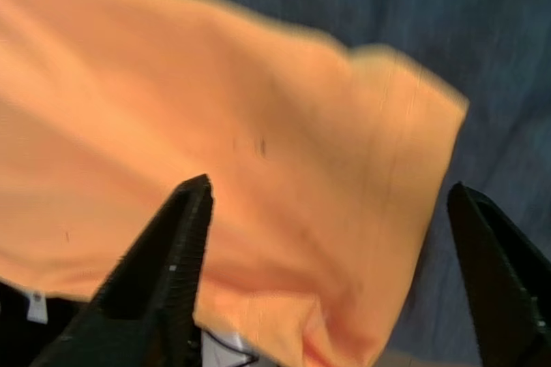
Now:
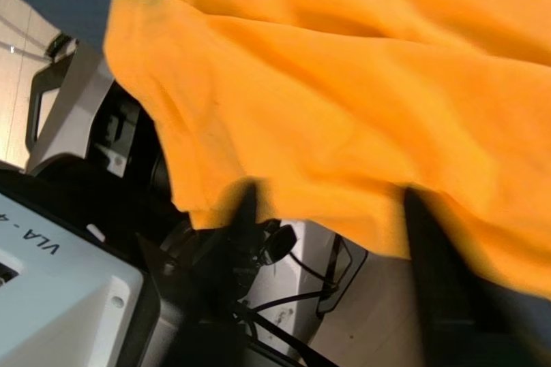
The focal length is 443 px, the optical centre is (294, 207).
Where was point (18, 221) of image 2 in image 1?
out of view
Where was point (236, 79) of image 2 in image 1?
out of view
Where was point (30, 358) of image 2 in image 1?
out of view
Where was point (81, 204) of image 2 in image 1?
out of view
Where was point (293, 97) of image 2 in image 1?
out of view
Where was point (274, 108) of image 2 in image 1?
out of view
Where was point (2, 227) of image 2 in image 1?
out of view
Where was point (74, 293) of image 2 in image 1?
out of view
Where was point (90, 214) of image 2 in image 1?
out of view
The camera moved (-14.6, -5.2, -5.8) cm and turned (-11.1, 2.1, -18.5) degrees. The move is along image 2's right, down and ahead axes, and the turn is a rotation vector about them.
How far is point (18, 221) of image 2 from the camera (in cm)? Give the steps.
Match in image 1: out of view, so can't triangulate
Estimated depth ~ 37.0 cm
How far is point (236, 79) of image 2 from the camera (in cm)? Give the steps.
Match in image 1: out of view, so can't triangulate
Estimated depth ~ 18.4 cm
